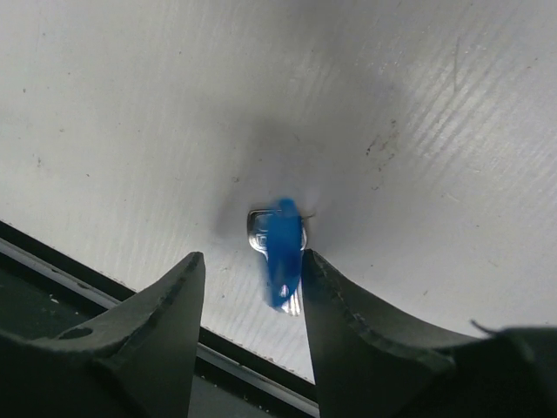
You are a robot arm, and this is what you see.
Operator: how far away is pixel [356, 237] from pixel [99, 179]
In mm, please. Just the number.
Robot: 113
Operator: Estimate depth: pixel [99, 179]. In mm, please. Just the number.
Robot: 161
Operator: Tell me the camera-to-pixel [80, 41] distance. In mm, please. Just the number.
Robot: 138
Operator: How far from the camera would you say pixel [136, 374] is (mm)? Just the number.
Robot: 59
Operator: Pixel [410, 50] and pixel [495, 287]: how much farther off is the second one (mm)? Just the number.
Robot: 26
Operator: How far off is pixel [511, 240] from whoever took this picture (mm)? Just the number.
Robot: 139
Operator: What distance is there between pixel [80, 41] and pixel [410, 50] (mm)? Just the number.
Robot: 119
